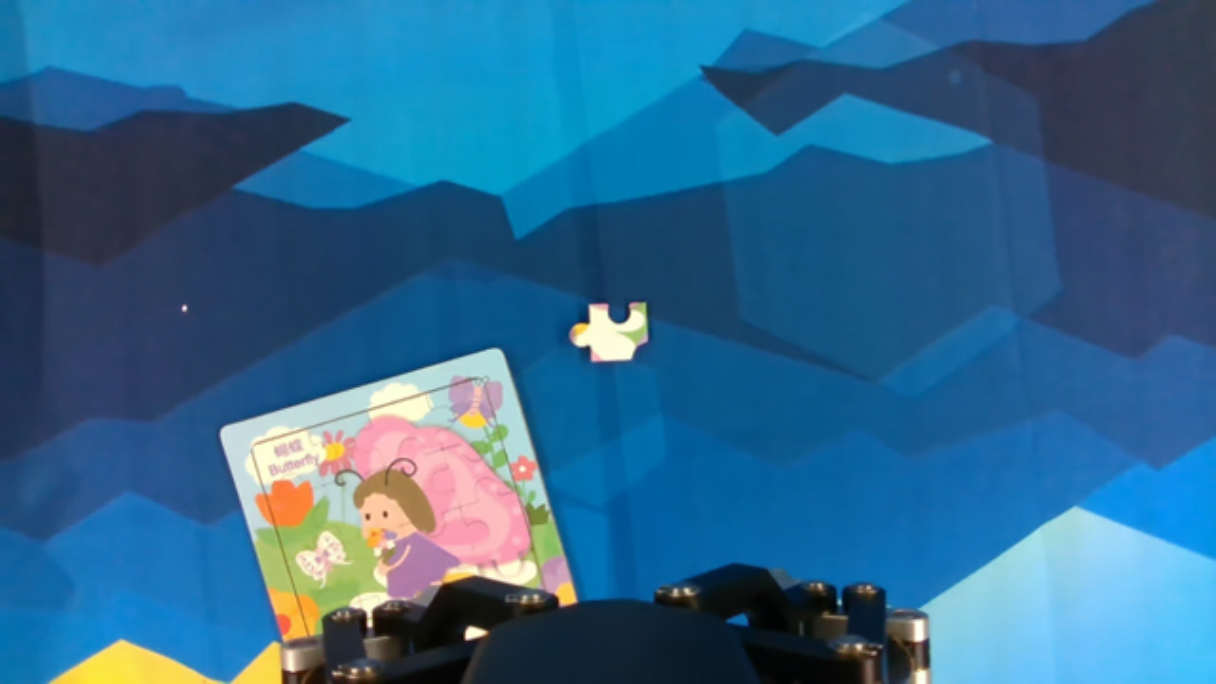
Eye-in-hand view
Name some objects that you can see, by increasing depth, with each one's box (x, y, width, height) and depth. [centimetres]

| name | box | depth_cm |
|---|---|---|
| butterfly puzzle board | [220, 350, 354, 288] | 44.3 |
| white puzzle piece | [570, 302, 78, 61] | 44.7 |

